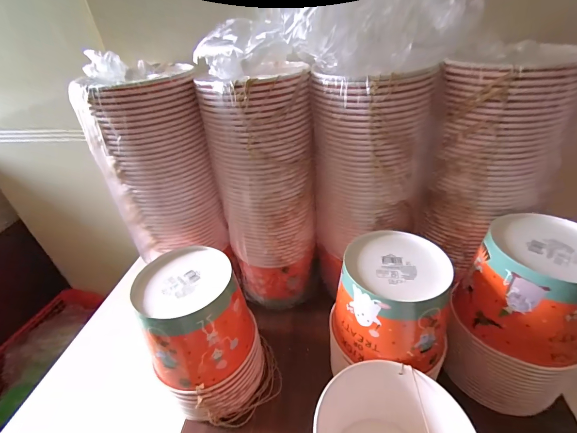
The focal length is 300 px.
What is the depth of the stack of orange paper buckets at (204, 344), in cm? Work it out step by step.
Edge pixels: (174, 250), (230, 416)
Real size ≈ 26.2 cm
Apparent size = sqrt((230 - 174)^2 + (416 - 250)^2) = 175 px
Distance = focal length * real size / apparent size = 300 * 26.2 / 175 = 44.9 cm
